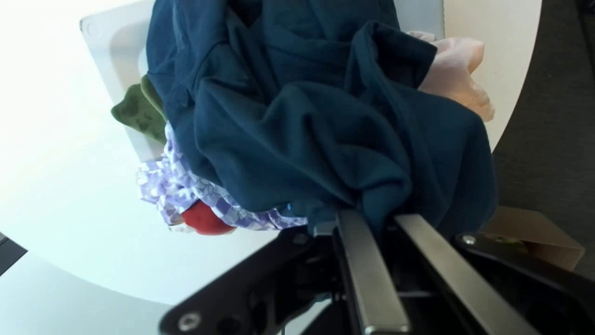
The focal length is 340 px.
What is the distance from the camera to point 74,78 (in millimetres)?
514

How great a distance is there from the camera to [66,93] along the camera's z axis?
52.4 cm

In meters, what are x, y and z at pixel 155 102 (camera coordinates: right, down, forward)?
(-0.143, -0.066, 0.338)

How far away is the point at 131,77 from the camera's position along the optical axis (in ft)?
1.194

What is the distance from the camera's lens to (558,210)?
1500mm

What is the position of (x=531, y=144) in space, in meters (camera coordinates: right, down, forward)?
(0.929, -0.101, 1.368)

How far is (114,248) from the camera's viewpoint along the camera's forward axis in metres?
0.648

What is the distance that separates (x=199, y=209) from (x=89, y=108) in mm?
316

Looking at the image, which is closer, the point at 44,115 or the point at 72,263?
the point at 44,115

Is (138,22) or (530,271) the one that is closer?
(530,271)

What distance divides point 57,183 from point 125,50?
0.376 m

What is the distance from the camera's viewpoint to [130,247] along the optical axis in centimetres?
64.5

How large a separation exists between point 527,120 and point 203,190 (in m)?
1.406

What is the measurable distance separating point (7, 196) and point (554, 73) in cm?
163.3

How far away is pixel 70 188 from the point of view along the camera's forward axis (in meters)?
0.599

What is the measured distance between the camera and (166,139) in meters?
0.364

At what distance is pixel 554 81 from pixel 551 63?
2.78 inches

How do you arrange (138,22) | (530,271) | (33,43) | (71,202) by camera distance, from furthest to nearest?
(71,202)
(33,43)
(138,22)
(530,271)

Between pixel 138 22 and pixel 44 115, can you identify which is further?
pixel 44 115

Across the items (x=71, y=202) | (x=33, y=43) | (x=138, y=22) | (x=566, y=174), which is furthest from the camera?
(x=566, y=174)

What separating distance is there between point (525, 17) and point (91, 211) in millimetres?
763

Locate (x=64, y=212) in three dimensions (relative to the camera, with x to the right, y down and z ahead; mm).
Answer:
(-427, 79, 622)

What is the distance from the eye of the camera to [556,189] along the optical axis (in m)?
1.458
